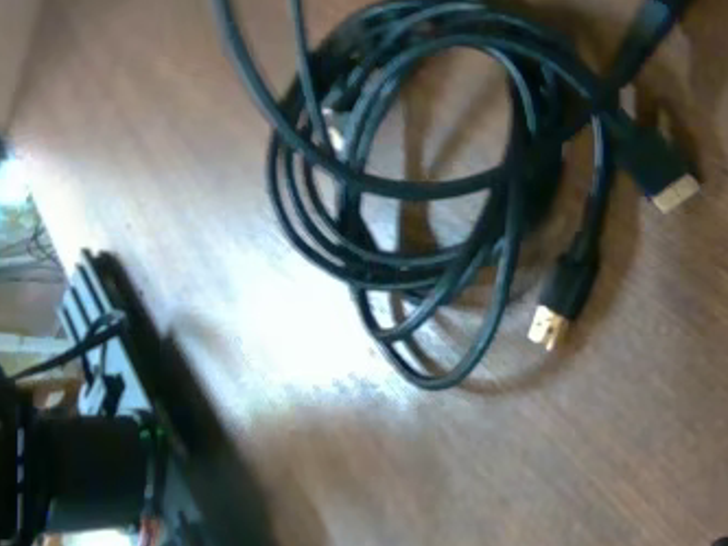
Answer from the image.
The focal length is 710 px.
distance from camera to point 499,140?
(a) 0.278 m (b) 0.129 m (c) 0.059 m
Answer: a
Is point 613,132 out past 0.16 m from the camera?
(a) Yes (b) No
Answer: a
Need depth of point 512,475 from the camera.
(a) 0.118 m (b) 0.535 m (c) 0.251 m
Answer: c
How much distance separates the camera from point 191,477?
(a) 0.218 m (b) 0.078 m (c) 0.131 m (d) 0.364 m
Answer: d
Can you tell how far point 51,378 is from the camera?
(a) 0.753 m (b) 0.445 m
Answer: b
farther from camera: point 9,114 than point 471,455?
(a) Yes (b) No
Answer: a
